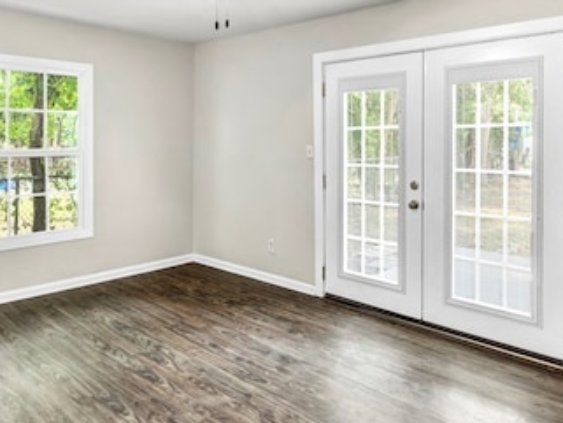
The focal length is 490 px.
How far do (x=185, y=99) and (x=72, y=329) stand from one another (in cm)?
268

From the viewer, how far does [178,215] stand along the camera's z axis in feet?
17.5

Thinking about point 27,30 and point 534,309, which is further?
point 27,30

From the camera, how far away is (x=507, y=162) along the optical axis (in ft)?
10.6

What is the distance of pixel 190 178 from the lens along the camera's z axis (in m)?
5.40

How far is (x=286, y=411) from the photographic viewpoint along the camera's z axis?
8.61 feet

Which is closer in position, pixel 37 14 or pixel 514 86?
pixel 514 86

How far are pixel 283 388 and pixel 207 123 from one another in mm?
3138

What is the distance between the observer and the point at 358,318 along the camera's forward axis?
3.93m

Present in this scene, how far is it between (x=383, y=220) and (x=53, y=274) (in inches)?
115

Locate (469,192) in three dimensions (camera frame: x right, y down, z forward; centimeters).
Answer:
(126, -15, 342)

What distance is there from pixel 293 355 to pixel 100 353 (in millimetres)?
1237

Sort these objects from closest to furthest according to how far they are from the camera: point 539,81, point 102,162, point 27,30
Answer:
1. point 539,81
2. point 27,30
3. point 102,162

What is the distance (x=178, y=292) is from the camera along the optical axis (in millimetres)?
4472

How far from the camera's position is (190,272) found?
509 cm

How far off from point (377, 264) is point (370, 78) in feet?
4.82

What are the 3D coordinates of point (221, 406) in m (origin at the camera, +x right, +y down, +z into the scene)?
(-0.32, 0.98, 2.65)

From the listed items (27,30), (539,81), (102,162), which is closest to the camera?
(539,81)

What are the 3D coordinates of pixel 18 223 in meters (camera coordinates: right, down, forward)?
(-2.30, 0.09, 4.16)

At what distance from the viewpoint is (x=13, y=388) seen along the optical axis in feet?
9.02

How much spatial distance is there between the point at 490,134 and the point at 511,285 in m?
0.98

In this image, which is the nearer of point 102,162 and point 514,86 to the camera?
point 514,86

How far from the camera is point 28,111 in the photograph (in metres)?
4.06
